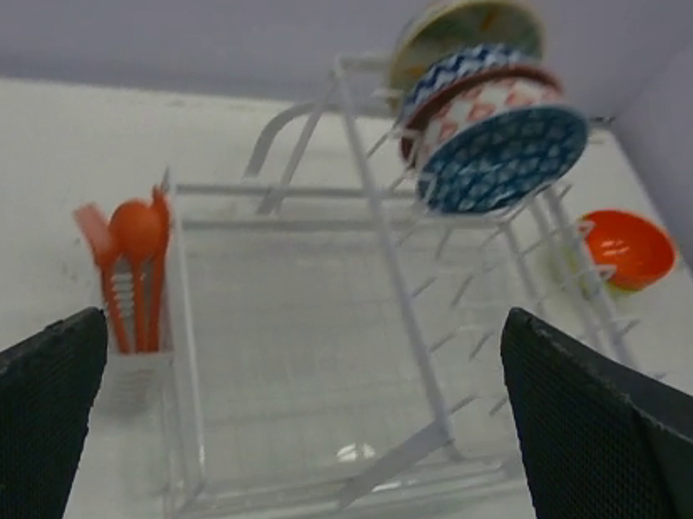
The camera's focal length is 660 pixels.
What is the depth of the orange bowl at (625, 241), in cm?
80.5
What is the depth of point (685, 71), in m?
0.95
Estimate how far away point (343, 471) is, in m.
0.57
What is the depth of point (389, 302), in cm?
69.1
